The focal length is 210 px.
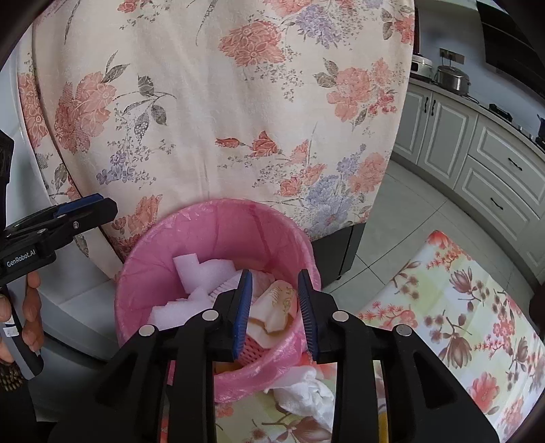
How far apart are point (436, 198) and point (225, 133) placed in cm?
163.5

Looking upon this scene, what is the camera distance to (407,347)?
54mm

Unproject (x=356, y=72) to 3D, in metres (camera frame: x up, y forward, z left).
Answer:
(0.274, 0.282, -0.148)

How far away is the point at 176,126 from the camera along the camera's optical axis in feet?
0.77

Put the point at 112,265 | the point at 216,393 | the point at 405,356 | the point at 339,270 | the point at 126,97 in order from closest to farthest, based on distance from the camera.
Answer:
the point at 405,356, the point at 216,393, the point at 126,97, the point at 112,265, the point at 339,270

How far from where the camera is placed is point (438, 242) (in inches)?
11.17

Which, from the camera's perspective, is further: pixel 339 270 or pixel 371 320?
pixel 339 270

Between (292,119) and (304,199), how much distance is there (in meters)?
0.17

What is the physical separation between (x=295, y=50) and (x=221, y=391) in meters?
0.39

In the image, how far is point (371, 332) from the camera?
2.72 inches

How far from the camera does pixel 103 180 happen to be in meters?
0.19

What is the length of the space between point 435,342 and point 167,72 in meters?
0.48

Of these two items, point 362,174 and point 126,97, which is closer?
point 126,97

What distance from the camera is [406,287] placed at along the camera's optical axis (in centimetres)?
24.1

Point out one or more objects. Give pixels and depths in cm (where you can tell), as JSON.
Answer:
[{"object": "large floral cloth", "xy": [221, 119], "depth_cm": 25.7}, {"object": "crumpled white tissue", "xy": [307, 392], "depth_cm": 12.8}, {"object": "pink liner", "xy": [191, 239], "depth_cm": 31.0}, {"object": "floral table", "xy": [460, 324]}]

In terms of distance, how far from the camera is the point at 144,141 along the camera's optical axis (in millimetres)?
224

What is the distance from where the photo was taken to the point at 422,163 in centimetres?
132.4

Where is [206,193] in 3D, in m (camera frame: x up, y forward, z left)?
(0.050, 0.323, 0.108)
